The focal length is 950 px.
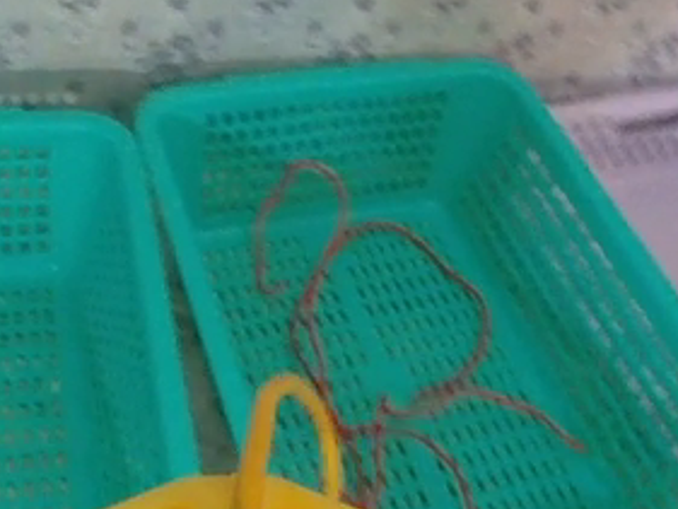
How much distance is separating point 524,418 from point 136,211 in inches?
10.46

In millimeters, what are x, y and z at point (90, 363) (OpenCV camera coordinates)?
(-139, 61, 523)

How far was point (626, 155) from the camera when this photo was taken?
72.6 centimetres

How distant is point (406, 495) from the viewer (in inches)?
21.21

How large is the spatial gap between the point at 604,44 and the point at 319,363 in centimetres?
30.0

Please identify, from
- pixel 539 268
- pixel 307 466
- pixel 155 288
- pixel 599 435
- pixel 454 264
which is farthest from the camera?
pixel 454 264

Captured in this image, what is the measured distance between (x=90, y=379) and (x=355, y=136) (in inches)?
9.07

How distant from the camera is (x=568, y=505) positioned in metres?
0.561

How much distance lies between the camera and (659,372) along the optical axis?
538 mm

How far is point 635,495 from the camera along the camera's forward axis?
0.552 m

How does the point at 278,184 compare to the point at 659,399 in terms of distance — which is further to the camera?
the point at 278,184

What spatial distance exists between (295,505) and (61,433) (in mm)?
455

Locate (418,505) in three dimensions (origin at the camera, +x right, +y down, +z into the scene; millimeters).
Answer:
(41, 136, 538)

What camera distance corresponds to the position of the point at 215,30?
0.562 m

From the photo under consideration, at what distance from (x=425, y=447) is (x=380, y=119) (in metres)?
0.206

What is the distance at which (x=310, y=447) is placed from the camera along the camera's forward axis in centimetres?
54.1

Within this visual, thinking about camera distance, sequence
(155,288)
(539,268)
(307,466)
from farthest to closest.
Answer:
(539,268) > (307,466) > (155,288)

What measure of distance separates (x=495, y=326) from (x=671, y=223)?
0.190 m

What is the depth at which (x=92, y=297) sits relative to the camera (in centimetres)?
52.9

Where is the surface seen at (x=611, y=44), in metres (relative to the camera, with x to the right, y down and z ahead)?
(0.186, -0.145, 0.670)

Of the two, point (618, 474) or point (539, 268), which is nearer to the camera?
point (618, 474)

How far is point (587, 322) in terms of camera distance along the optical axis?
1.900 ft

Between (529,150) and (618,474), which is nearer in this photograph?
(618,474)
